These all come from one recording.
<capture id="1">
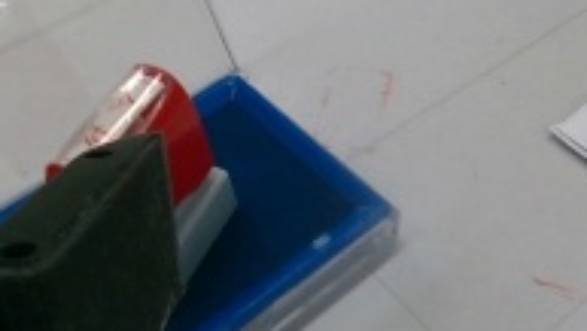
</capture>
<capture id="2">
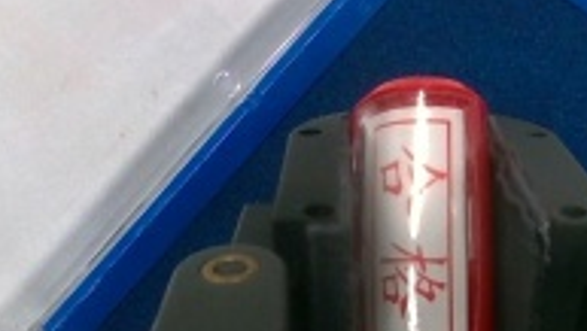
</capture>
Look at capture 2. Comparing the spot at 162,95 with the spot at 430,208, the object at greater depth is the spot at 162,95.
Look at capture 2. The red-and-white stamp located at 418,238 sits 9.9 centimetres from the camera.
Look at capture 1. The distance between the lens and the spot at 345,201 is 21.0 centimetres.
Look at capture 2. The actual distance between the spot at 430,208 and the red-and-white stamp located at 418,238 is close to 0.5 centimetres.
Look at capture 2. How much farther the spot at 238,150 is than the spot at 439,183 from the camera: 4.0 centimetres.
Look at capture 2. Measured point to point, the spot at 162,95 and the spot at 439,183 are 8.5 centimetres apart.
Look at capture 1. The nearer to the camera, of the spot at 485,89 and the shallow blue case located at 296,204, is the shallow blue case located at 296,204.
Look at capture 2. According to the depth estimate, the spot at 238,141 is 14.0 centimetres from the camera.
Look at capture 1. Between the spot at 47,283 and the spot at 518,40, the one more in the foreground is the spot at 47,283.
